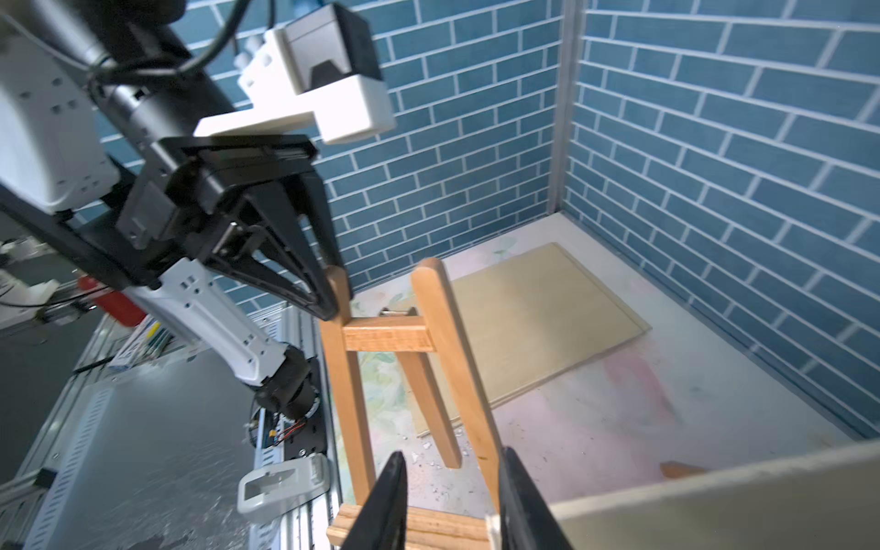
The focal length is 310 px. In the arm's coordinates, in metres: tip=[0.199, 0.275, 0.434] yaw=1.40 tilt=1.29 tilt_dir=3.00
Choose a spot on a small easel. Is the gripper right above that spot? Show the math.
Small easel: pixel (410, 335)
Spot straight below the gripper: below the picture
Offset right in the picture: about -0.028 m
Offset up in the picture: about 0.087 m
Picture right, in the arm's axes = (cos(yaw), sin(yaw)) = (cos(1.40), sin(1.40)) = (0.170, 0.985)
Picture up, in the arm's axes = (-sin(yaw), cos(yaw)) = (-0.985, 0.170)
Move = offset right * picture right + offset up * picture up = -0.028 * (0.170, 0.985) + 0.087 * (-0.985, 0.170) = (-0.090, -0.013) m
Goal = tip + move = (0.199, 0.275) + (-0.090, -0.013) = (0.109, 0.262) m
Distance to move = sqrt((-0.090)^2 + (-0.013)^2) = 0.091 m
Lined up (within 0.02 m)? 0.091 >= 0.02, so no
